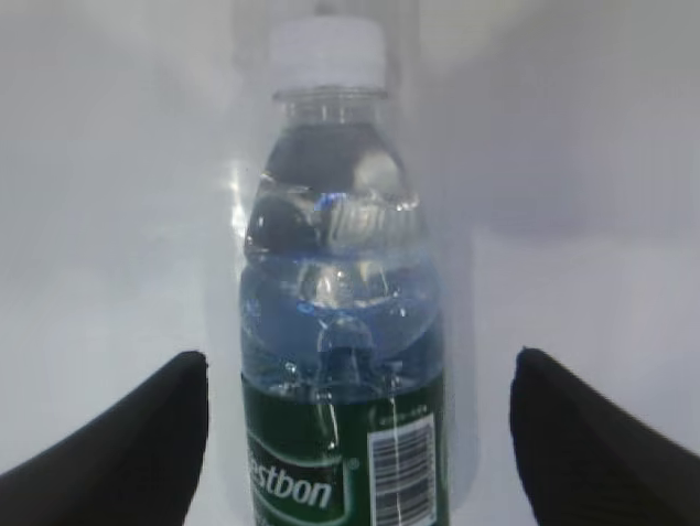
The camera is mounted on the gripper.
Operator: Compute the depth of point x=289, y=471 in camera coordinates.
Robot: 149mm
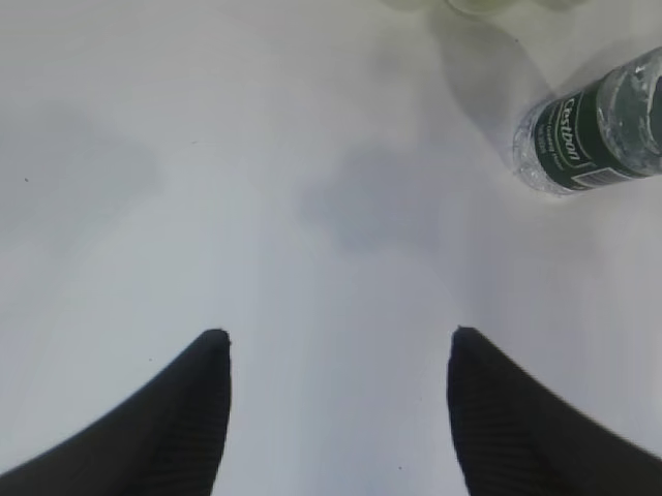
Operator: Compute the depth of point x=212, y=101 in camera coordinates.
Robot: 286mm
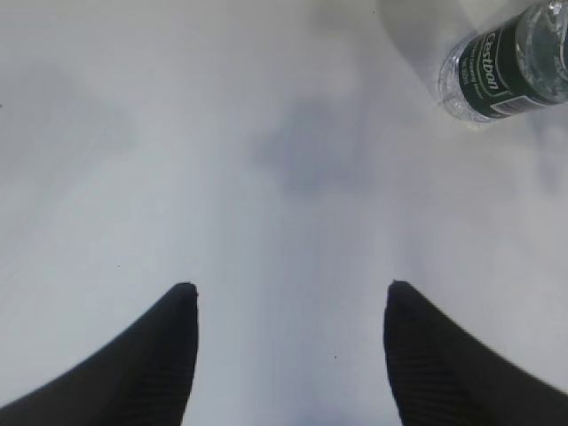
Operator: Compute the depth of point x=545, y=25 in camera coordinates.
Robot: 220mm
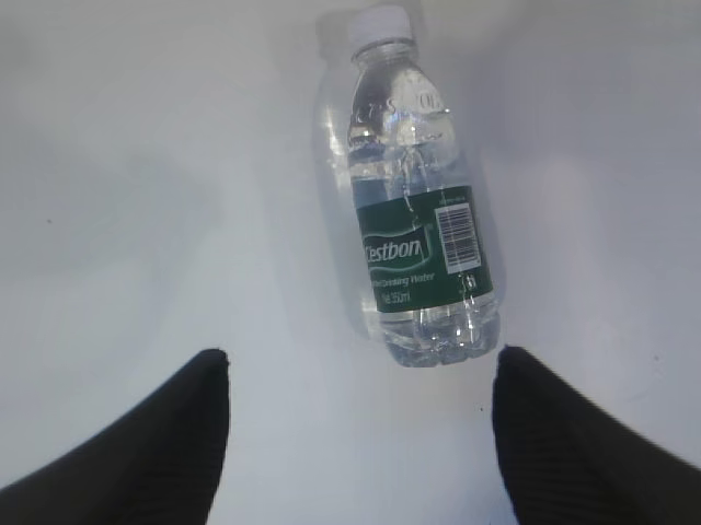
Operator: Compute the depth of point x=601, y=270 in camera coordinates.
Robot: 314mm
